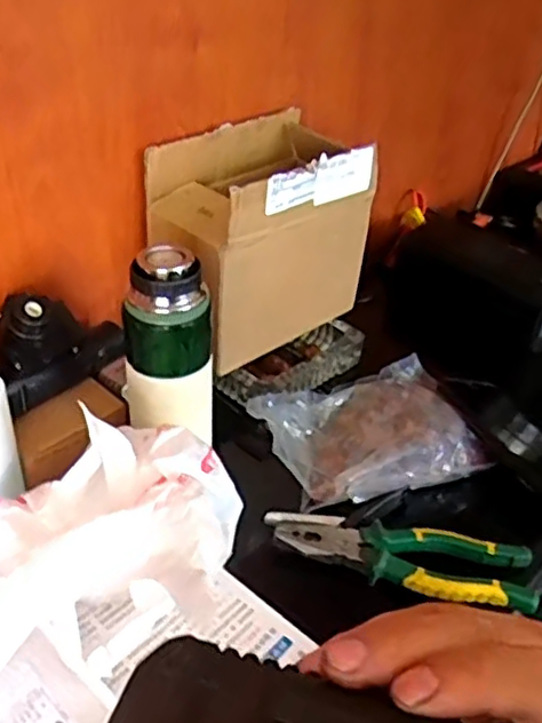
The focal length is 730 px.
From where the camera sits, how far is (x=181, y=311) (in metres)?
0.514

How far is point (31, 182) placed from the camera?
0.566 metres

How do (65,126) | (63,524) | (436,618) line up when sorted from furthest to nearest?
(65,126), (63,524), (436,618)

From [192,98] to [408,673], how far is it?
545mm

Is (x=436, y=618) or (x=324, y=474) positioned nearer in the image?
(x=436, y=618)

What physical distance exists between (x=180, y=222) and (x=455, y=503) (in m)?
0.346

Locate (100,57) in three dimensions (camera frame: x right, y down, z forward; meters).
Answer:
(-0.133, -0.236, 0.561)

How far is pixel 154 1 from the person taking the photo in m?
0.575

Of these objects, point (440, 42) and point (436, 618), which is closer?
point (436, 618)

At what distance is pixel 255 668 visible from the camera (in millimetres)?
239

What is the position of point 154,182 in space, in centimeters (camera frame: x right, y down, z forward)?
(-10.1, -15.6, 63.4)

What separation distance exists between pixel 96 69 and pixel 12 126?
0.082 m

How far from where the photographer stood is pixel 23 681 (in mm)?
456

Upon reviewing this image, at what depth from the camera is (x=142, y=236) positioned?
658 millimetres

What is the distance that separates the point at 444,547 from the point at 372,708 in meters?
0.363

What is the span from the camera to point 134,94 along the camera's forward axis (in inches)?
23.54

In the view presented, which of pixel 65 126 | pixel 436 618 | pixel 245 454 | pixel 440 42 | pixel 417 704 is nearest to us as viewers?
pixel 417 704

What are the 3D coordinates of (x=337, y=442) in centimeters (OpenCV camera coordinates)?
(5.8, 7.0, 63.5)

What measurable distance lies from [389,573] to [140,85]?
43.5 centimetres

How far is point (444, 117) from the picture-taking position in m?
0.949

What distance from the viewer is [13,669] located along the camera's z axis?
18.13 inches

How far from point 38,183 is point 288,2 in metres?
0.307

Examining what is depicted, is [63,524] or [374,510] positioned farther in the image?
[374,510]
